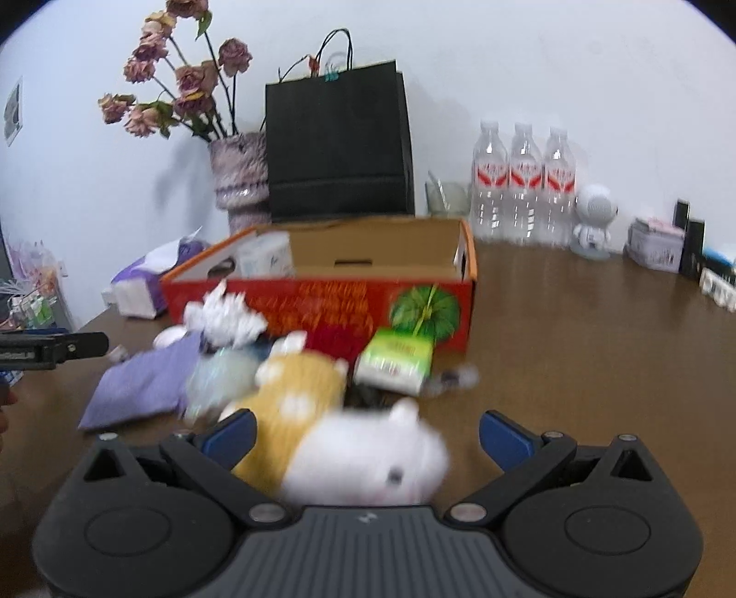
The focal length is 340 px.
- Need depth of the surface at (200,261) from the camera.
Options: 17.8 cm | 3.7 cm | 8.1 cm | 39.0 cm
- 39.0 cm
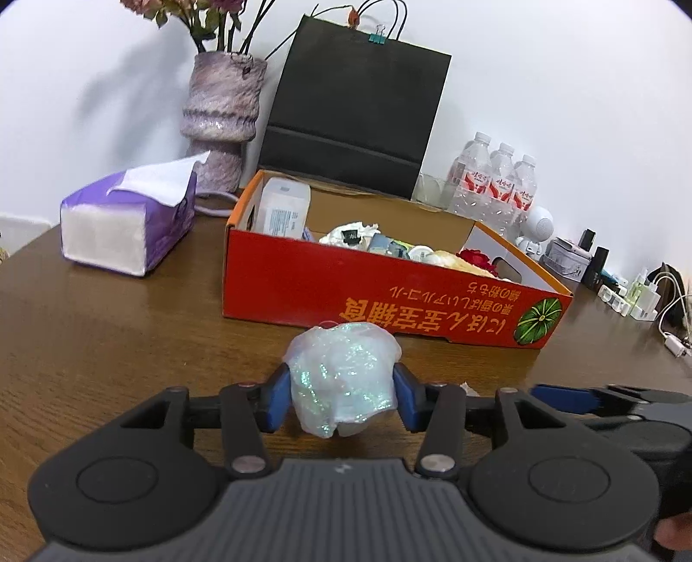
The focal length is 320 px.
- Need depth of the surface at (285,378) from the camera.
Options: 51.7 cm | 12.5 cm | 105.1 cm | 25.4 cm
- 12.5 cm
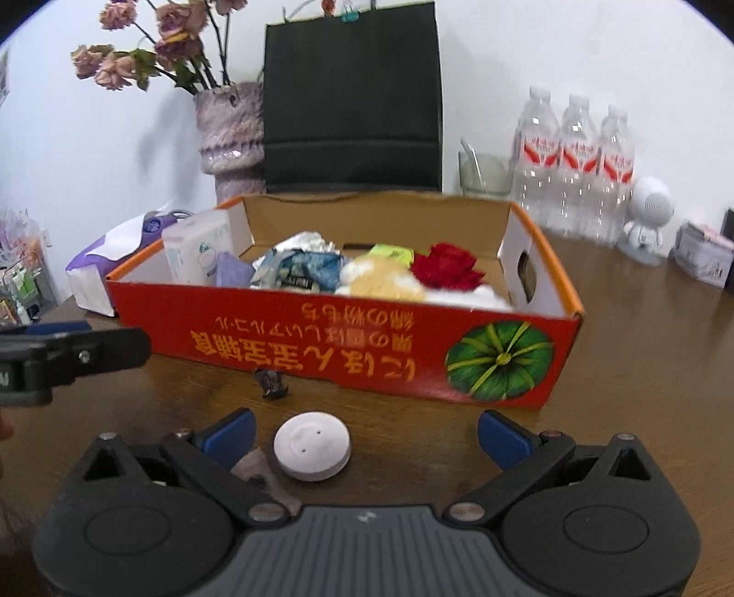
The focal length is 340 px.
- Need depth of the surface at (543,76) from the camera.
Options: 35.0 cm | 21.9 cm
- 35.0 cm
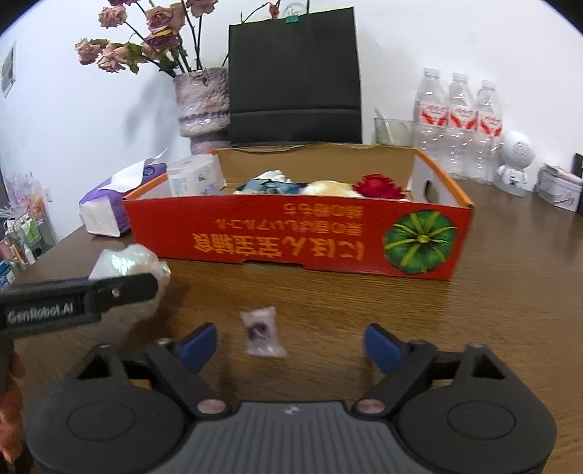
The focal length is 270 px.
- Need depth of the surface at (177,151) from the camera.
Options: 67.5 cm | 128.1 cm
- 67.5 cm
